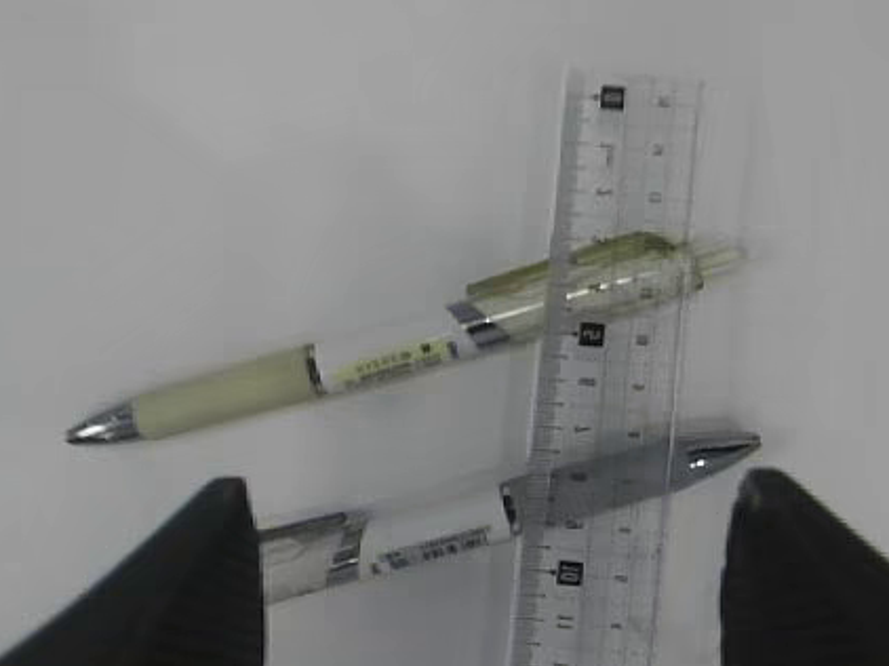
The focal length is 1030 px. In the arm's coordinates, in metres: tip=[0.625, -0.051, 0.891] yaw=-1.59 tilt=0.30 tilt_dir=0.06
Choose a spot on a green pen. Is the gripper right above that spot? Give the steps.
Green pen: pixel (399, 348)
Where the gripper would land: (489, 346)
Offset right in the picture ≈ -0.019 m
Offset up in the picture ≈ 0.001 m
Picture right, in the arm's axes = (cos(yaw), sin(yaw)) = (cos(-1.59), sin(-1.59)) = (-0.019, -1.000)
Picture up, in the arm's axes = (-sin(yaw), cos(yaw)) = (1.000, -0.019)
Move = offset right · picture right + offset up · picture up = -0.019 · (-0.019, -1.000) + 0.001 · (1.000, -0.019) = (0.001, 0.019) m
Goal = tip + move = (0.625, -0.051) + (0.001, 0.019) = (0.626, -0.032) m
Distance to move = √(0.001² + 0.019²) = 0.019 m
Lined up (within 0.02 m)? 0.019 < 0.02, so yes
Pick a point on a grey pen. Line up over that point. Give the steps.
Grey pen: pixel (515, 504)
Where the gripper would land: (489, 346)
Offset right in the picture ≈ 0.006 m
Offset up in the picture ≈ -0.033 m
Picture right, in the arm's axes = (cos(yaw), sin(yaw)) = (cos(-1.59), sin(-1.59)) = (-0.019, -1.000)
Picture up, in the arm's axes = (-sin(yaw), cos(yaw)) = (1.000, -0.019)
Move = offset right · picture right + offset up · picture up = 0.006 · (-0.019, -1.000) + (-0.033) · (1.000, -0.019) = (-0.033, -0.005) m
Goal = tip + move = (0.625, -0.051) + (-0.033, -0.005) = (0.592, -0.056) m
Distance to move = √((-0.033)² + (-0.005)²) = 0.033 m
Lined up to begin with (within 0.02 m)? 0.033 ≥ 0.02, so no
